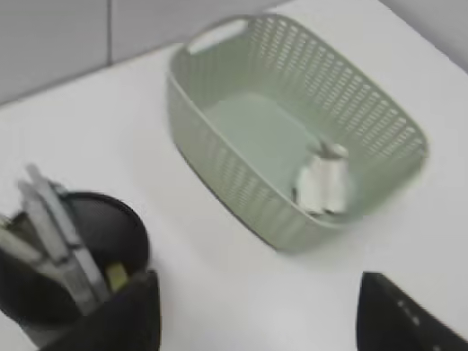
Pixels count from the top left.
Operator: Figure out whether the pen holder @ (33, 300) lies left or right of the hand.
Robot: From the hand's current position, the pen holder @ (33, 300) is to the left.
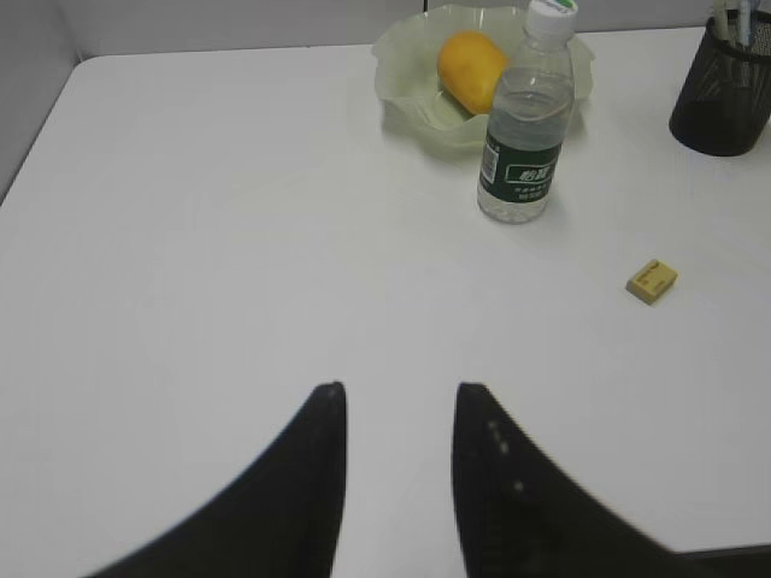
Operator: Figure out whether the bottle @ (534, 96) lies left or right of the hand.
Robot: From the hand's current position, the bottle @ (534, 96) is to the right.
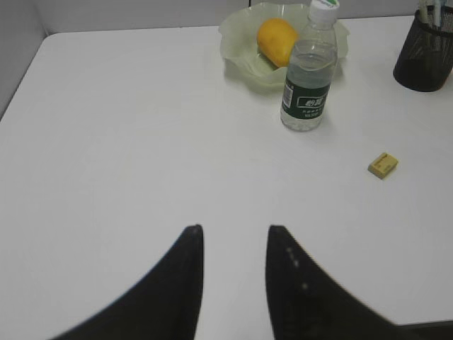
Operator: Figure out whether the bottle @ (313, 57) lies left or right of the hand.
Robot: From the hand's current position, the bottle @ (313, 57) is to the right.
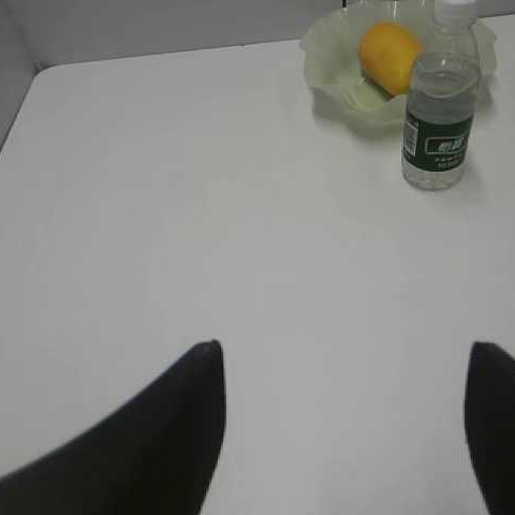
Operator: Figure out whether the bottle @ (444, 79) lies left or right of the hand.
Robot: From the hand's current position, the bottle @ (444, 79) is to the right.
